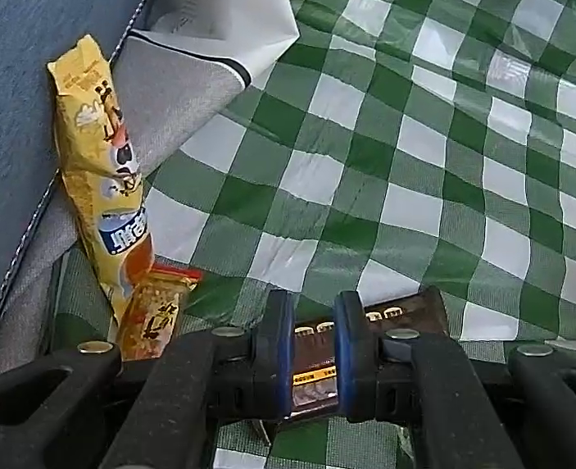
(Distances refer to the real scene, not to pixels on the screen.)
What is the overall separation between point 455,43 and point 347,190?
18.0 cm

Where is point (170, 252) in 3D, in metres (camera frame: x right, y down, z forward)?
(-0.057, 0.009, 0.294)

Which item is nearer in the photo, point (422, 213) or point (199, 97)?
point (199, 97)

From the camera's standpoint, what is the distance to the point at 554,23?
16.36 inches

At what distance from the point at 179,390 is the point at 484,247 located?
11.29 inches

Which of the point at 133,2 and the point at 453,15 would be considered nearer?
the point at 133,2

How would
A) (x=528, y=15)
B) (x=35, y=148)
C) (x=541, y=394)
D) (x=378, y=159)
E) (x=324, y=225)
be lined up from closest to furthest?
(x=541, y=394), (x=35, y=148), (x=324, y=225), (x=378, y=159), (x=528, y=15)

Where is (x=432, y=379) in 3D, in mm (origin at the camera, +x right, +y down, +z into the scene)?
(21, 22, 88)

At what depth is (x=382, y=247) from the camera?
322mm

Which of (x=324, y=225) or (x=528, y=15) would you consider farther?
(x=528, y=15)

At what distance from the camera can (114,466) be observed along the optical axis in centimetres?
6.6

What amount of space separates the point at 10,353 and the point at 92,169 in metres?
0.084

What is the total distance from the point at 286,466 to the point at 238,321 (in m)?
0.070

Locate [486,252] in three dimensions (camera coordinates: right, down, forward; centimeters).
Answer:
(11.3, 1.2, 33.8)

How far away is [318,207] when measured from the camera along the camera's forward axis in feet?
1.069

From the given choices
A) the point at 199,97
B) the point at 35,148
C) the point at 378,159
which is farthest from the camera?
the point at 378,159

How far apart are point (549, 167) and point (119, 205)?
0.303 meters

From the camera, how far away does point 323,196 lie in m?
0.331

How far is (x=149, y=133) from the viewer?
28.1 cm

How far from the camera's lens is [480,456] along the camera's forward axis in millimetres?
68

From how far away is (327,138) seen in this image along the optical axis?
35.1cm

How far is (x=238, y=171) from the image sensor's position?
327 millimetres

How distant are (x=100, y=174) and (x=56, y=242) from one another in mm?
46
